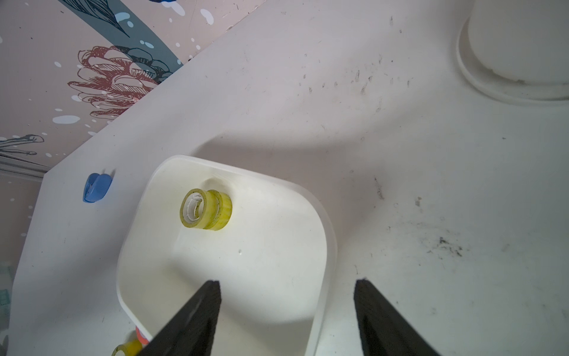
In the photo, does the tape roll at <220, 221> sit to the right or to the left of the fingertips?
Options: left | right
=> left
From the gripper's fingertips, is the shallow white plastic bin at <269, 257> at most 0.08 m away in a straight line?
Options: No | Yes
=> No
